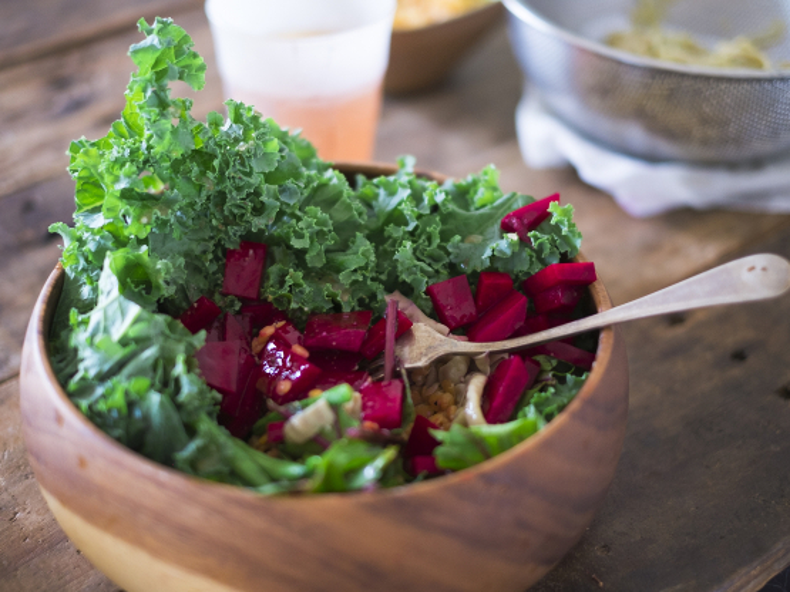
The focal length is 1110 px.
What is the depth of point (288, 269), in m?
0.519
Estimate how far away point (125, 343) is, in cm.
44.4
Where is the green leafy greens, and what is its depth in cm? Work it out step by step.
Pixel: (312, 266)
Endpoints: (64, 262), (572, 254)
Apparent size = sqrt((572 - 64)^2 + (262 - 254)^2) = 508 px
True size: about 22.7 cm
Depth = focal length * true size / apparent size = 1110 * 22.7 / 508 = 49.6 cm
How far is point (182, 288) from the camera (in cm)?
50.4
